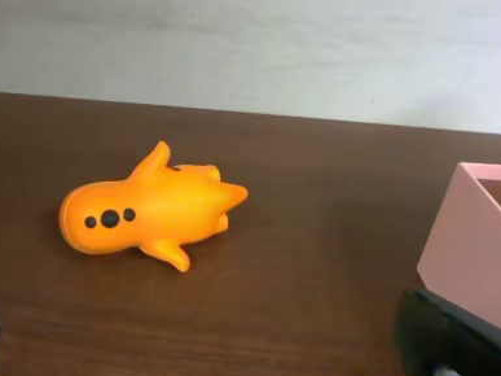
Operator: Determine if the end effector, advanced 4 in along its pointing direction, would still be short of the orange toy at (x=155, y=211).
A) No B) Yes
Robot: B) Yes
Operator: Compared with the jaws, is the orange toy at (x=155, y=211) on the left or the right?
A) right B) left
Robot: B) left
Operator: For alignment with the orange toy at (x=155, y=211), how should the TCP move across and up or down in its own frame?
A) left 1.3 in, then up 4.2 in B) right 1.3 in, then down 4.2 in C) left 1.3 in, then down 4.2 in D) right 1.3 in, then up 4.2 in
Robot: C) left 1.3 in, then down 4.2 in
